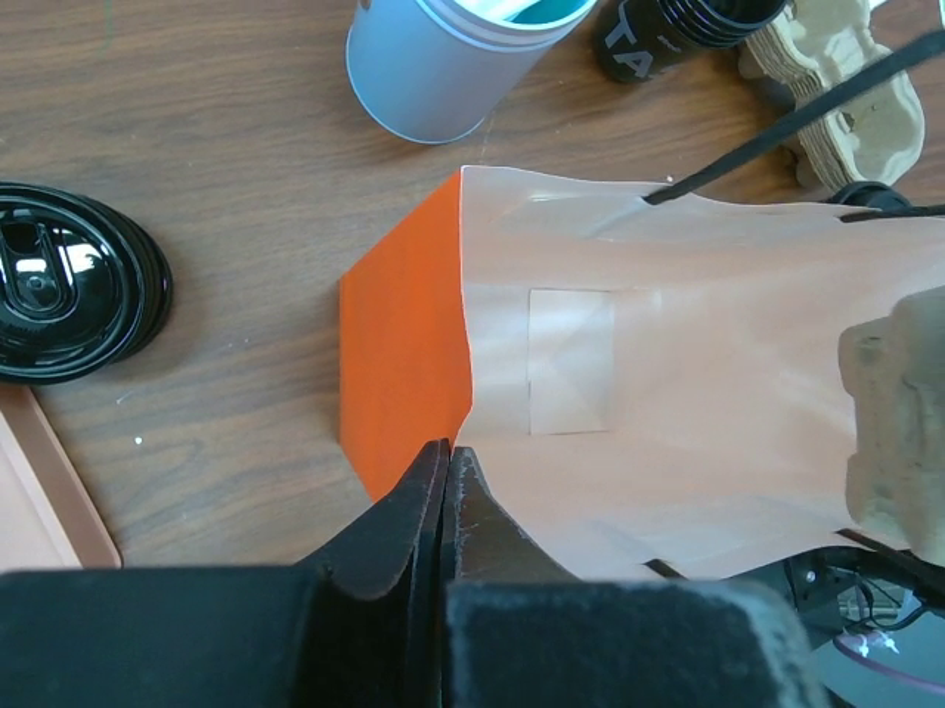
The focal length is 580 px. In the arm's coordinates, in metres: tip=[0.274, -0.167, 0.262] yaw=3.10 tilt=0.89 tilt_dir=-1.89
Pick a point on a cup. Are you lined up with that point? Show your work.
Cup: pixel (431, 65)
Going straight down, the gripper lands at: (348, 398)
Offset right in the picture ~ 0.033 m
Offset up in the picture ~ 0.178 m
Picture right, in the arm's axes = (cos(yaw), sin(yaw)) = (cos(3.10), sin(3.10)) = (-0.999, 0.042)
Picture up, in the arm's axes = (-sin(yaw), cos(yaw)) = (-0.042, -0.999)
Move = offset right * picture right + offset up * picture up = 0.033 * (-0.999, 0.042) + 0.178 * (-0.042, -0.999) = (-0.040, -0.176) m
Target = tip + move = (0.274, -0.167) + (-0.040, -0.176) = (0.234, -0.343) m
Distance to move = sqrt((-0.040)**2 + (-0.176)**2) = 0.180 m
Lined up (within 0.02 m)? 0.180 >= 0.02, so no
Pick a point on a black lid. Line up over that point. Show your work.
Black lid: pixel (86, 279)
Going straight down, the gripper lands at: (348, 398)
Offset right in the picture ~ -0.128 m
Offset up in the picture ~ 0.062 m
Picture right, in the arm's axes = (cos(yaw), sin(yaw)) = (cos(3.10), sin(3.10)) = (-0.999, 0.042)
Picture up, in the arm's axes = (-sin(yaw), cos(yaw)) = (-0.042, -0.999)
Move = offset right * picture right + offset up * picture up = -0.128 * (-0.999, 0.042) + 0.062 * (-0.042, -0.999) = (0.125, -0.067) m
Target = tip + move = (0.274, -0.167) + (0.125, -0.067) = (0.399, -0.234) m
Distance to move = sqrt(0.125**2 + (-0.067)**2) = 0.142 m
Lined up before moving (within 0.02 m)? 0.142 >= 0.02, so no
